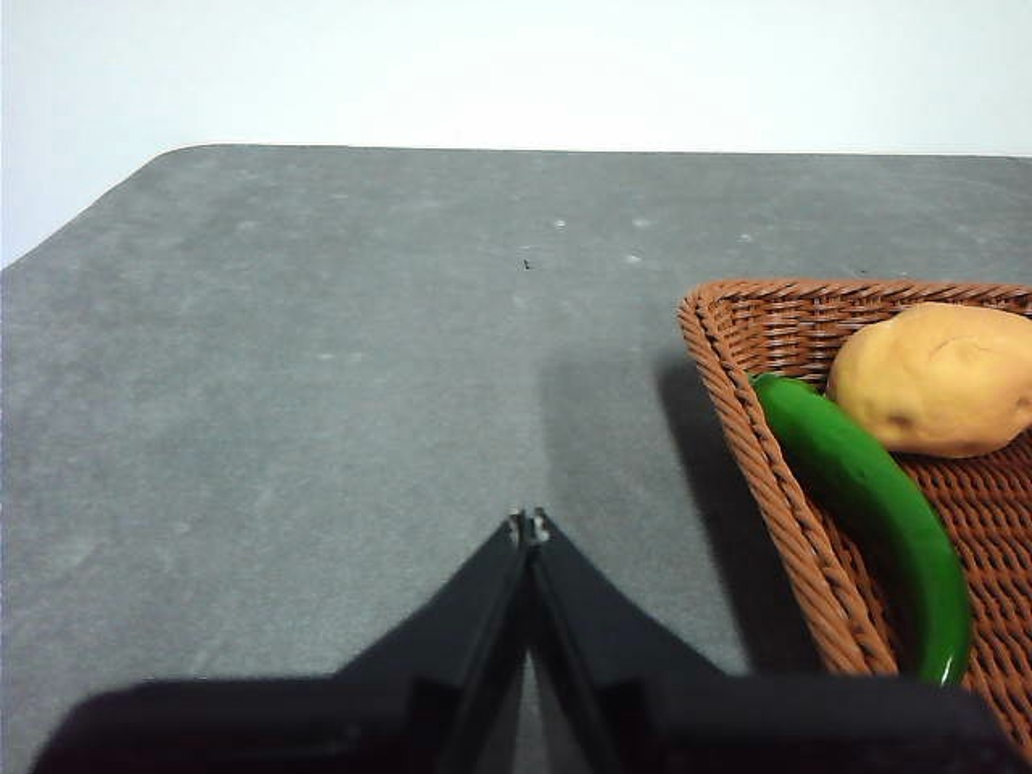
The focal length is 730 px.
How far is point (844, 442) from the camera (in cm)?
27.6
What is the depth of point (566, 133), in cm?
70.8
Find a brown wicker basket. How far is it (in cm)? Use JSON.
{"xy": [786, 326], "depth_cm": 35.0}
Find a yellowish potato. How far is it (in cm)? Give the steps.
Position in the image: (937, 378)
Opposite edges: (929, 303), (929, 453)
Span in pixels = 453 - 303 = 150 px
Real span ≈ 6.3 cm
Distance = focal length × real span / span in pixels = 730 × 6.3 / 150 = 30.7 cm
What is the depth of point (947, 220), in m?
0.593
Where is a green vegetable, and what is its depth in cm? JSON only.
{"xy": [847, 468], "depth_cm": 27.0}
